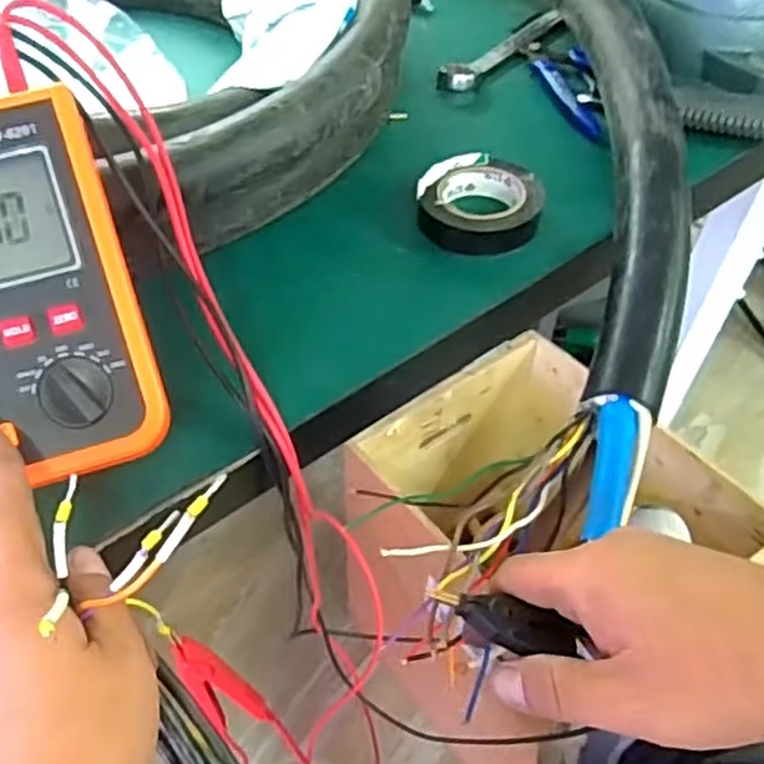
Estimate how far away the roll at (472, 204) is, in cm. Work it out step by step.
Endpoints: (416, 204), (543, 204)
Physical size: about 7.6 cm
Size in pixels = 543 - 416 = 127 px
Focal length: about 760 px
Distance = focal length * physical size / size in pixels = 760 * 7.6 / 127 = 45.5 cm
